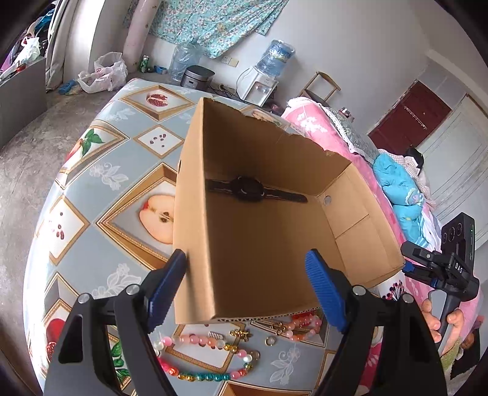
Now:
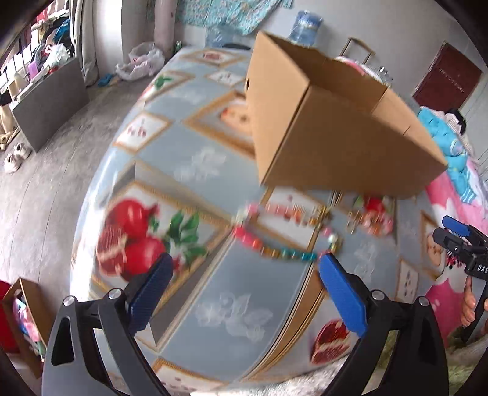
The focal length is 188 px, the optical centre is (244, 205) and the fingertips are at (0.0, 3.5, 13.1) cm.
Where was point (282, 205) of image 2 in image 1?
[197, 334]
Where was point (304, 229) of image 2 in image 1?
[219, 354]
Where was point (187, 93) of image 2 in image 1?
[111, 169]
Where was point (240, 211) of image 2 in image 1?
[155, 343]
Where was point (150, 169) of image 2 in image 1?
[70, 287]
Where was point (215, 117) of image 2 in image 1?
[133, 215]
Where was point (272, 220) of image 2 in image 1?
[187, 348]
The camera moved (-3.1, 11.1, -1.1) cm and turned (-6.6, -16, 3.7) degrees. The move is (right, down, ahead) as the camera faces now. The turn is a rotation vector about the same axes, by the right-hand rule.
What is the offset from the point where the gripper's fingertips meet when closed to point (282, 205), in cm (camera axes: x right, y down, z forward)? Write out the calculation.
In image 1: (197, 334)
Lens distortion: too large to triangulate
Depth by eye ≈ 18.3 cm
Right of the camera = (x − centre x) × depth / focal length = (282 − 244) × 18.3 / 188 = 3.7 cm
Down from the camera = (y − centre y) × depth / focal length = (205 − 205) × 18.3 / 188 = 0.0 cm
Offset = (right, down, depth) − fingertips = (3.7, 0.0, 18.3) − (0.0, 3.5, 13.1) = (3.7, -3.5, 5.2) cm
Is that point where the fingertips would close? no
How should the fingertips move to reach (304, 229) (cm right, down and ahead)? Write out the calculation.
In image 1: (219, 354)
Lens distortion: too large to triangulate
Depth by eye ≈ 17.5 cm
Right of the camera ≈ 5.9 cm
Down from the camera ≈ 2.4 cm
Offset = (right, down, depth) − fingertips = (5.9, 2.4, 17.5) − (0.0, 3.5, 13.1) = (5.9, -1.1, 4.4) cm
Is that point where the fingertips would close? no
